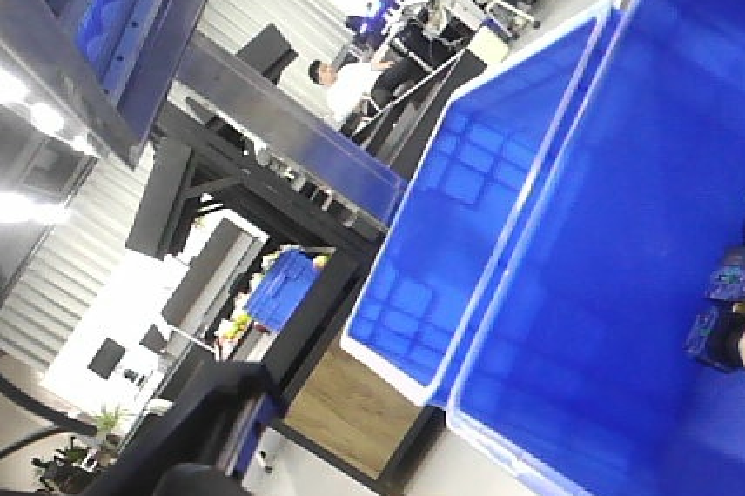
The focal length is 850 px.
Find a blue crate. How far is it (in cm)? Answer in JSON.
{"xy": [437, 268], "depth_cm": 101.3}
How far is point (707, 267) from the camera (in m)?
0.594
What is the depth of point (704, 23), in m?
0.560
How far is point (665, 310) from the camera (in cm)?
59.2
